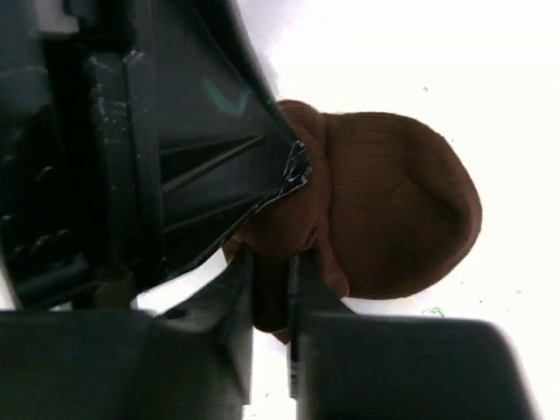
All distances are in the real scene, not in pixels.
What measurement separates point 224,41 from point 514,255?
150mm

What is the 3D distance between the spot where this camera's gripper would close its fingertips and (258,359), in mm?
59

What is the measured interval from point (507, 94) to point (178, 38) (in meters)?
0.137

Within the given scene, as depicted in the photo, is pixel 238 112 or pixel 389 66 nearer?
pixel 238 112

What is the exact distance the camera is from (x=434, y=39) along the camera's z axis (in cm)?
14.1

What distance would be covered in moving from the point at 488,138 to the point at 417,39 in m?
0.052

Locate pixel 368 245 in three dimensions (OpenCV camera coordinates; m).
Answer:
(0.035, 0.016, 0.149)

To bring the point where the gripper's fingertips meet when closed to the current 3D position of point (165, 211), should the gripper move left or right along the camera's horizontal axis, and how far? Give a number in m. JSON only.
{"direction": "left", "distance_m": 0.022}

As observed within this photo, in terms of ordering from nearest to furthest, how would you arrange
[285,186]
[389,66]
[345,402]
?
[345,402]
[285,186]
[389,66]

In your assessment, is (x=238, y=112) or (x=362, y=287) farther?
(x=362, y=287)

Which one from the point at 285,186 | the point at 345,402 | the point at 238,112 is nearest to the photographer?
the point at 345,402

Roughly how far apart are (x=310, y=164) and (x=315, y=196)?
0.56 inches

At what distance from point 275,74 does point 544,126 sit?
0.380ft

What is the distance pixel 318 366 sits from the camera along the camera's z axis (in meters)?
0.031

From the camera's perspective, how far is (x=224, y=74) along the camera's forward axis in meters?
0.081

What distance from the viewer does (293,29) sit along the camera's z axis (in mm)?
144

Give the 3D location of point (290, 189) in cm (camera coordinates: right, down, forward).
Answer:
(0.1, -0.7, 12.5)

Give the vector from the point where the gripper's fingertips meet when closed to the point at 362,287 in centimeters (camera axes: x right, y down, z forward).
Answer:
(3.8, 1.6, 0.0)

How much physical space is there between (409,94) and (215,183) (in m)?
0.099

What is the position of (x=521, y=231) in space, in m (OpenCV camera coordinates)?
(0.104, 0.010, 0.150)

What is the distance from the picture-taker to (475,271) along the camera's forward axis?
15.4 centimetres

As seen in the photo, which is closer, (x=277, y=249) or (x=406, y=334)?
(x=406, y=334)

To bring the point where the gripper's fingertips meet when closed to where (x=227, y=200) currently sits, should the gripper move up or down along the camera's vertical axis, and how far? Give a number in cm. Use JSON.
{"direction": "up", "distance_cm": 2.1}

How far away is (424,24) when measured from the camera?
14.0cm

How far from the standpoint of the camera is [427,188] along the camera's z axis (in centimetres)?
13.7

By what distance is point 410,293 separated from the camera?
0.468ft

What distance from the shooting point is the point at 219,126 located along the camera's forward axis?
8.6 cm
